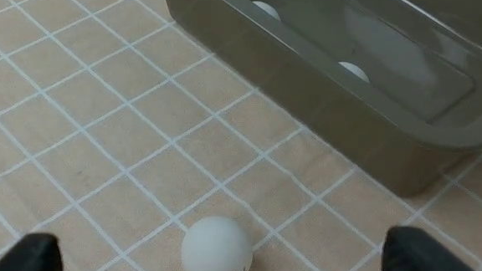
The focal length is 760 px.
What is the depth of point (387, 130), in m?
0.428
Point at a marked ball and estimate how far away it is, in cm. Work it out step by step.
Location: (217, 252)
Endpoints: (180, 253), (253, 253)
Apparent span = 253 - 180 = 73 px
Real span: about 4.0 cm
Distance from the camera = focal length * real span / apparent span = 760 * 4.0 / 73 = 41.6 cm
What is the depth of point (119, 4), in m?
0.607
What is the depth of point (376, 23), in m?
0.601
